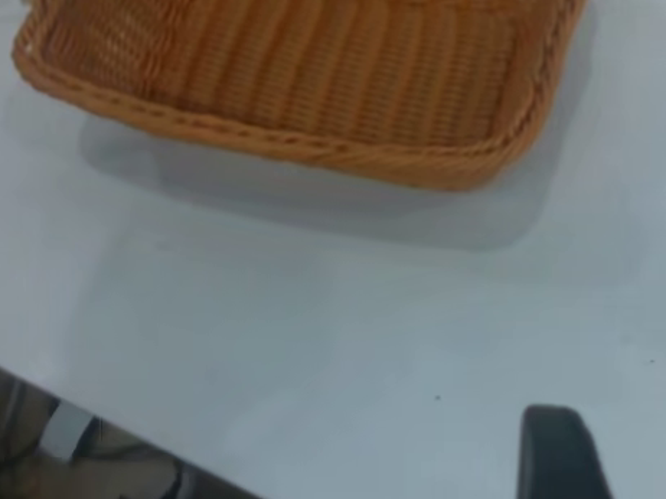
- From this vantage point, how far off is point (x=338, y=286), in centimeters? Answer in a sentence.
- From the lens, point (x=338, y=286) is about 50.1 cm away.
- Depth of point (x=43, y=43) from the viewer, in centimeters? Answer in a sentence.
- Seen from the camera, point (x=43, y=43) lies at a depth of 49.9 cm.
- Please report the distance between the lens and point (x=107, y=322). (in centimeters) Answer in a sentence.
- In this image, the depth of point (x=107, y=322) is roughly 52.0 cm.
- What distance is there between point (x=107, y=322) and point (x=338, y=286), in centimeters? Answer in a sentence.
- The distance from point (x=107, y=322) to point (x=338, y=286) is 13.7 cm.
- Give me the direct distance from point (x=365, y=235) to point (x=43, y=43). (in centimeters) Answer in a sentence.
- The distance from point (x=365, y=235) to point (x=43, y=43) is 20.9 cm.
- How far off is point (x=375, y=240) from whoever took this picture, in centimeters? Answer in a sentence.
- From the lens, point (x=375, y=240) is about 51.0 cm away.
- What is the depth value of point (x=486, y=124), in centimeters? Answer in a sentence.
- In this image, the depth of point (x=486, y=124) is roughly 51.5 cm.
